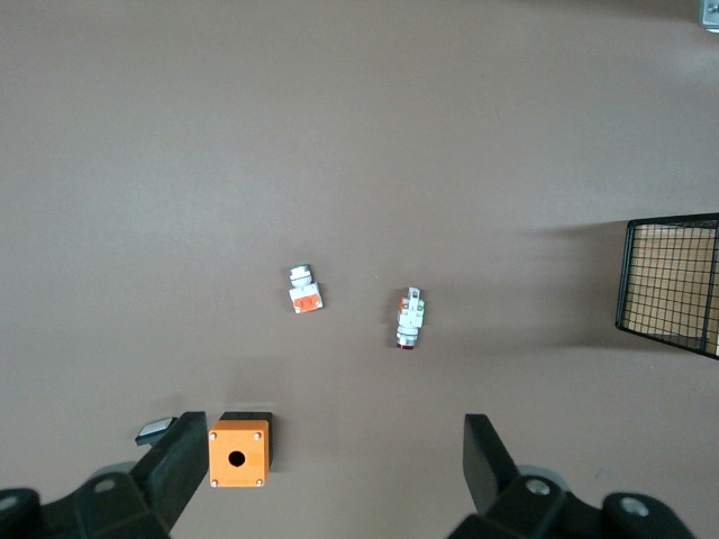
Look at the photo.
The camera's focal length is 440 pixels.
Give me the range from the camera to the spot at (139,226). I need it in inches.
24 inches

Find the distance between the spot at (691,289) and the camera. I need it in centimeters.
50 centimeters

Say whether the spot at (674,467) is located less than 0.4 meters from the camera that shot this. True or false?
false

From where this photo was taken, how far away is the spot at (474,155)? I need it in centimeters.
61 centimeters

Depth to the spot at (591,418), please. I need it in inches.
25 inches

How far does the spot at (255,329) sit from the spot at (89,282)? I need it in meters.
0.24 meters

